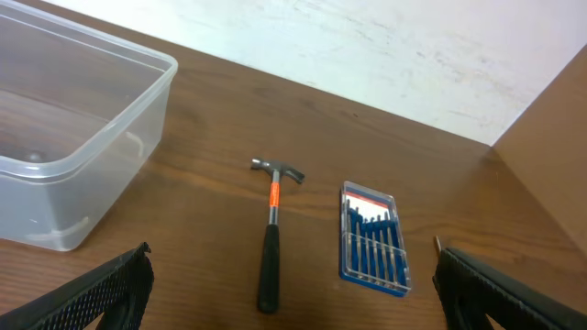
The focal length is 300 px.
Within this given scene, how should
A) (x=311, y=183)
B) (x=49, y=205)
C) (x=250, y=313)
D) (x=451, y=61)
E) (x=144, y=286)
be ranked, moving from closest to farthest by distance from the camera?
(x=144, y=286) → (x=49, y=205) → (x=250, y=313) → (x=311, y=183) → (x=451, y=61)

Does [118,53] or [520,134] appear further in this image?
[520,134]

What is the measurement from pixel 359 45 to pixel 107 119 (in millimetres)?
439

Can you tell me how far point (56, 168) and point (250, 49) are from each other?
1.512 feet

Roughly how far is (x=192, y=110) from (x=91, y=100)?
0.124 m

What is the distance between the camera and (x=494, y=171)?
0.587 metres

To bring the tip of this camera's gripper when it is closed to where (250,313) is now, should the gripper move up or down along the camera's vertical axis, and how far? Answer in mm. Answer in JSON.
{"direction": "down", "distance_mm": 82}

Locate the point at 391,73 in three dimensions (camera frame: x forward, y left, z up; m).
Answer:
(0.591, -0.200, 0.179)

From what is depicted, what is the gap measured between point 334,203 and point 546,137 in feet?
1.644

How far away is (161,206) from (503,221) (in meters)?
0.486

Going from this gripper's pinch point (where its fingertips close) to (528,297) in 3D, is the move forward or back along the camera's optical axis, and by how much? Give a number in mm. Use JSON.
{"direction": "back", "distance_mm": 31}

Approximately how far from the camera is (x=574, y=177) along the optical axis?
0.506 m

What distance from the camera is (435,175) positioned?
494 mm

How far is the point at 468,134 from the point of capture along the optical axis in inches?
26.53

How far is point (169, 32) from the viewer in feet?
1.760

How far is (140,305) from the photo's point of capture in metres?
0.091

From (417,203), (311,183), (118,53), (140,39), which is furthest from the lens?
(140,39)

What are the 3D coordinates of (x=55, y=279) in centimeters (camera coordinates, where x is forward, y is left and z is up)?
(20.5, 16.3, -8.0)

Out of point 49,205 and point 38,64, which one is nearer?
point 49,205

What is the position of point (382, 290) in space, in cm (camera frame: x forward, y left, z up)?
(28.5, -8.9, -12.2)

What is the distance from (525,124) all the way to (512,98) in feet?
0.204

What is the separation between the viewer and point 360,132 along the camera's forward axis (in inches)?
20.66

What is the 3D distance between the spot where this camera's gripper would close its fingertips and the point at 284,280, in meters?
0.180

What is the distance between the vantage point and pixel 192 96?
0.436 m

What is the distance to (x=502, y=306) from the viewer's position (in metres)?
0.064

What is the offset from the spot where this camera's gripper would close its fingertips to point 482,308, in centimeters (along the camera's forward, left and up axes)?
(-2.4, -4.6, 0.0)

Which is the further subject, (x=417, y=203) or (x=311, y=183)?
(x=417, y=203)
